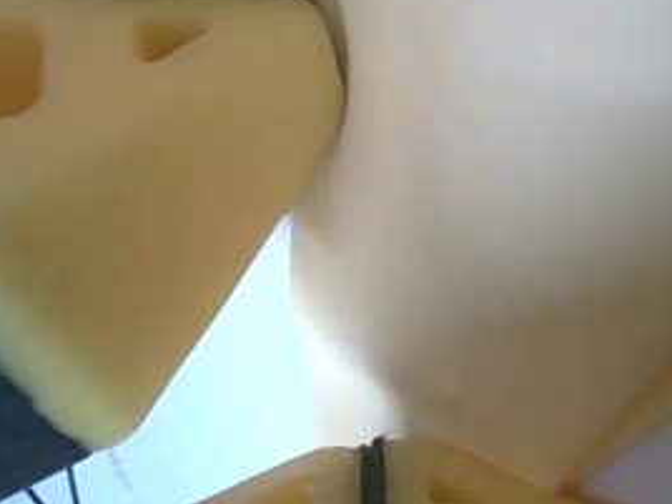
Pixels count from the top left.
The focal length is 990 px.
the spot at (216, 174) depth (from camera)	0.079 m.
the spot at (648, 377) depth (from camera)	0.072 m.
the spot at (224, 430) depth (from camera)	0.136 m.
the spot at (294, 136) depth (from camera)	0.085 m.
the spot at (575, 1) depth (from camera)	0.063 m.
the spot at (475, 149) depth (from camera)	0.075 m.
